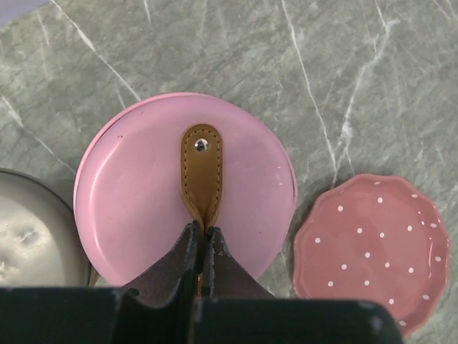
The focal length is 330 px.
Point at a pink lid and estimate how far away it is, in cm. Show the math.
Location: (132, 216)
Endpoints: (74, 193), (294, 181)
Span in the image = √((294 − 74)² + (193 − 181)²) = 220 px
True span ≈ 10.3 cm
Depth = focal length × true span / span in the image = 330 × 10.3 / 220 = 15.5 cm
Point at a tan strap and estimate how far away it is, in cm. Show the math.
Location: (200, 141)
Endpoints: (181, 177), (221, 177)
Span in the image = 221 − 181 = 40 px
True span ≈ 1.8 cm
Depth = focal length × true span / span in the image = 330 × 1.8 / 40 = 14.8 cm
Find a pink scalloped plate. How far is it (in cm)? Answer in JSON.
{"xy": [372, 242], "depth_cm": 37.6}
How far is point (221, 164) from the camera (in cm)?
14.7
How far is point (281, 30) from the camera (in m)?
0.362
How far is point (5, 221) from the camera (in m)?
0.164
